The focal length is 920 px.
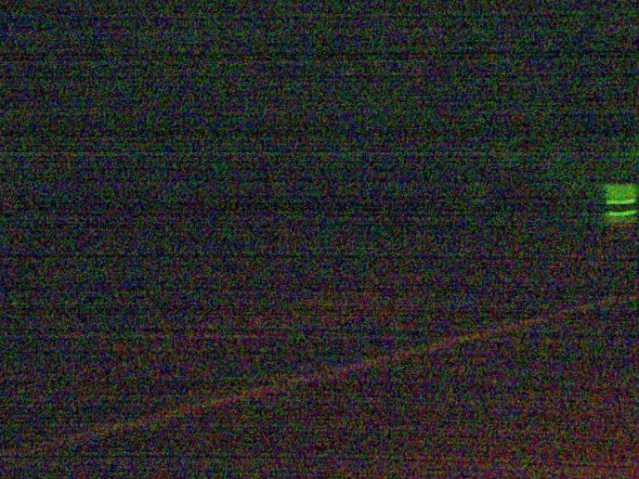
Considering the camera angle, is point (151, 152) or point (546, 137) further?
point (546, 137)

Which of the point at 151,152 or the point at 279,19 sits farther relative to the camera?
the point at 279,19

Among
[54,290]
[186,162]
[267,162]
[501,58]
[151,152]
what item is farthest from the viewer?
[501,58]

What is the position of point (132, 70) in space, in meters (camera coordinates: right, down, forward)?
(-2.07, -1.81, 10.04)

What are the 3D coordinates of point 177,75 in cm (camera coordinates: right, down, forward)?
(-169, -190, 1096)

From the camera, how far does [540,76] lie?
18579mm

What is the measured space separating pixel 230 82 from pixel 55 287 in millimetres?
5659

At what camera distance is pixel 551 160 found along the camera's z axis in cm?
1783

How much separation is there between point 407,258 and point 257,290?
2.06 metres

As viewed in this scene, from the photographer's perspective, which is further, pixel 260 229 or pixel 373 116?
pixel 373 116

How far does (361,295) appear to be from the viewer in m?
8.77

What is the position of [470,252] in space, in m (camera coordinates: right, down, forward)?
(1.67, 0.12, 11.23)

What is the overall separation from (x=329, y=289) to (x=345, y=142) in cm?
546

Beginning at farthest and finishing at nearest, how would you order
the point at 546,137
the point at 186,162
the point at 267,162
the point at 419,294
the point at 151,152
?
the point at 546,137 → the point at 267,162 → the point at 186,162 → the point at 151,152 → the point at 419,294

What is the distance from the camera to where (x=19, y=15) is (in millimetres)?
8936

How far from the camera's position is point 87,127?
9190mm

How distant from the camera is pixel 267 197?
11916mm

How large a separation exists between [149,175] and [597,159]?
43.1 feet

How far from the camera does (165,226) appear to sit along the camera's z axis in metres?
9.33

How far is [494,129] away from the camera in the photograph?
16.2 m

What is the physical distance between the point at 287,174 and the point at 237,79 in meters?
1.97

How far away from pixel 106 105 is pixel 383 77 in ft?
20.3

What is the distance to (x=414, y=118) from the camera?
14823 millimetres
